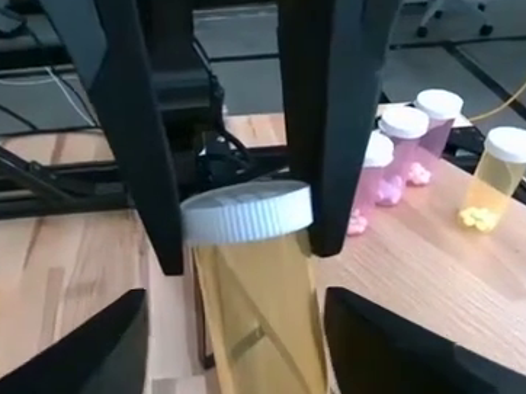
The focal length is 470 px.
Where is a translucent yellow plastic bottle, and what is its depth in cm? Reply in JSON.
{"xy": [512, 144], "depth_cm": 25.6}
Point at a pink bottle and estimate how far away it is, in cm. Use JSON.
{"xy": [401, 124], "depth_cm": 27.5}
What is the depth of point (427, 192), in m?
0.320
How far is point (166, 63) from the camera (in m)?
0.426
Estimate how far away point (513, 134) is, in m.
0.261
